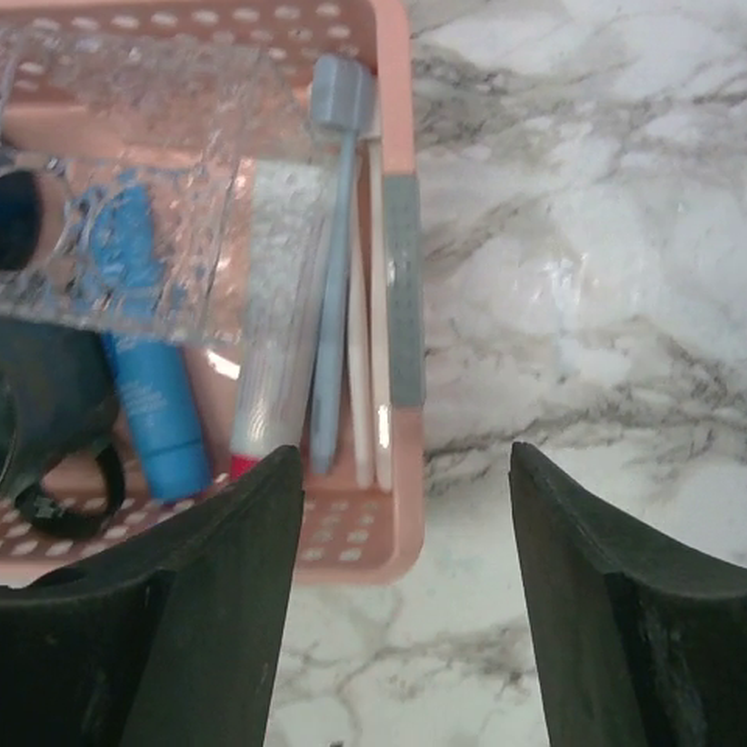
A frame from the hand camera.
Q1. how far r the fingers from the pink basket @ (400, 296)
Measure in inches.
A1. 3 in.

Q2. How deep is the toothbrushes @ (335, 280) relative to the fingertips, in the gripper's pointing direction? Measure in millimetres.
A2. 132 mm.

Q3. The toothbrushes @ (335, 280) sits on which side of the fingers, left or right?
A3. Left.

